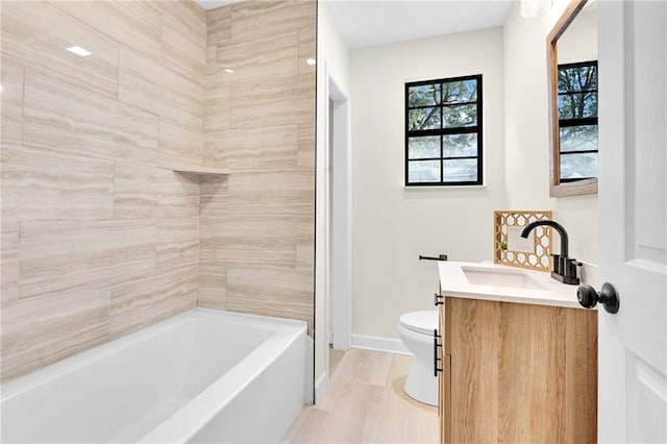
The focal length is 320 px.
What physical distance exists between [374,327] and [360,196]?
3.64 feet

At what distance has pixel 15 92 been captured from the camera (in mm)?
1201

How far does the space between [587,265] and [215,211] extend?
201 centimetres

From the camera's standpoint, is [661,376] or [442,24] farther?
[442,24]

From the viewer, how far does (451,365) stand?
1.08 meters

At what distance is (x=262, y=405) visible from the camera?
1400 mm

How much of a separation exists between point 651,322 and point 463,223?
1.94 metres

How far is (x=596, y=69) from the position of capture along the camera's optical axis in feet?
3.80

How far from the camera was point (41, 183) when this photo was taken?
4.21 ft

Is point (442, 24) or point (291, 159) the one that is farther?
point (442, 24)

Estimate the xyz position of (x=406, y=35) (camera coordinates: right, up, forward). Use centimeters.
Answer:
(58, 147, 253)

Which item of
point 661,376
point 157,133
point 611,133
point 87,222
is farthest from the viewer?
point 157,133

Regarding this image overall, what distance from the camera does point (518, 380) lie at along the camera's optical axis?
1026 mm

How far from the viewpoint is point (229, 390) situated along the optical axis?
121cm

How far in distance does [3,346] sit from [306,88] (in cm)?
183

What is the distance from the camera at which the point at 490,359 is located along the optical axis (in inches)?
41.4

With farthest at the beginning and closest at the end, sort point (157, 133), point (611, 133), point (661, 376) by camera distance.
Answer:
point (157, 133) > point (611, 133) > point (661, 376)

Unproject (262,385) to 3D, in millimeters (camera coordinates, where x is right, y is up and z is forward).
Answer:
(-308, -705, 1389)

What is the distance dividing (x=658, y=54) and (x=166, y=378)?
2.21m

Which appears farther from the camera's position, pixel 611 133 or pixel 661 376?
pixel 611 133

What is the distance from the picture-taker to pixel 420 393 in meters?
1.95

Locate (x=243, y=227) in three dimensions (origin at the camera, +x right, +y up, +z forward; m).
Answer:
(-0.59, -0.04, 2.09)

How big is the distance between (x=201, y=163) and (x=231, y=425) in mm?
1634
